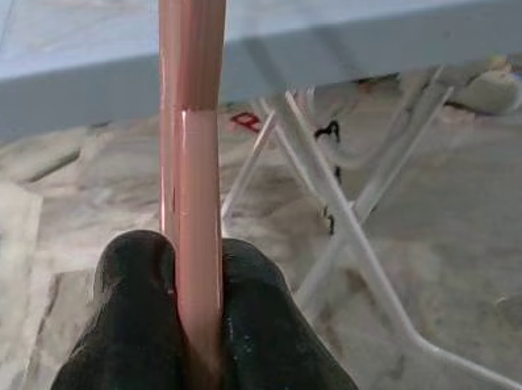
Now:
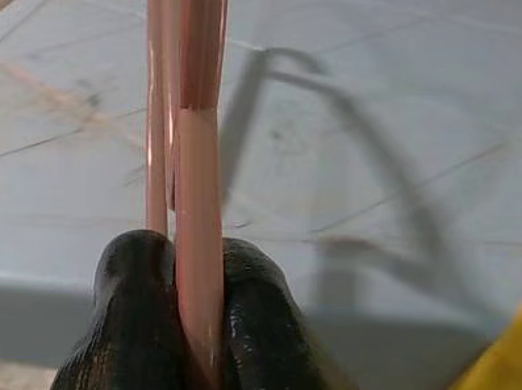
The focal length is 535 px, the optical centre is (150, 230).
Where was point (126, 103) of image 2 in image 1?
out of view
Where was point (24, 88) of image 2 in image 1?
[66, 4]
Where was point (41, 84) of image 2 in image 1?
[75, 1]
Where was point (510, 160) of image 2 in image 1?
out of view
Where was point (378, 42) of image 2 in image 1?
out of view
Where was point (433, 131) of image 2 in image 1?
out of view
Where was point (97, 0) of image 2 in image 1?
out of view
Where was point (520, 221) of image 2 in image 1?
out of view
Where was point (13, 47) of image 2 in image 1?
out of view
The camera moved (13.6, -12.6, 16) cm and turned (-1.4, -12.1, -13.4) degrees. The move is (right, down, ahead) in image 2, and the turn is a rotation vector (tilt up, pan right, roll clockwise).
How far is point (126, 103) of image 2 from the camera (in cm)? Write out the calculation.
In image 1: out of view, so can't triangulate
Depth ≈ 25.5 cm
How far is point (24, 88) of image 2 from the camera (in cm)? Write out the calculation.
In image 1: (66, 4)
Lens distortion: small
Corrected for the turn = (66, 4) rotated by (1.4, 12.1, 13.4) degrees = (235, -12)
Shift in x = 235 - 24 = 211 px
Pixels from centre = 235 - 150 = 85 px
Depth = (focal length × move right - pixels from centre × move ahead) / shift = (535 × 13.6 - 85 × 16) / 211 = (7276 - 1360) / 211 = 5916 / 211 = 28.0 cm
